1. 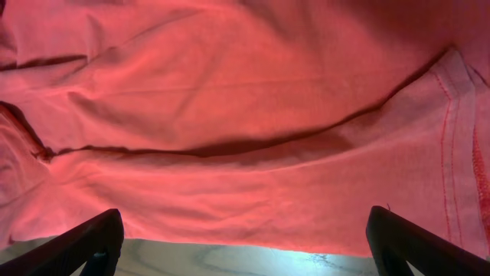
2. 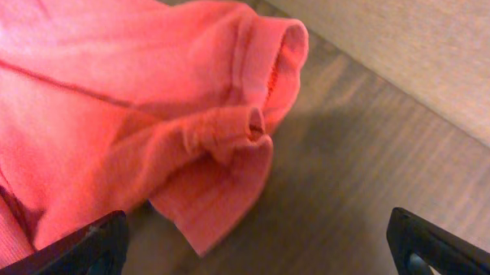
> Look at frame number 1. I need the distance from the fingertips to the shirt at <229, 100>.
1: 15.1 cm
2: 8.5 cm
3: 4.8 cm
1
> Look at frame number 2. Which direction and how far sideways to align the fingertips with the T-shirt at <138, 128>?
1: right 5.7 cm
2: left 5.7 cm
2
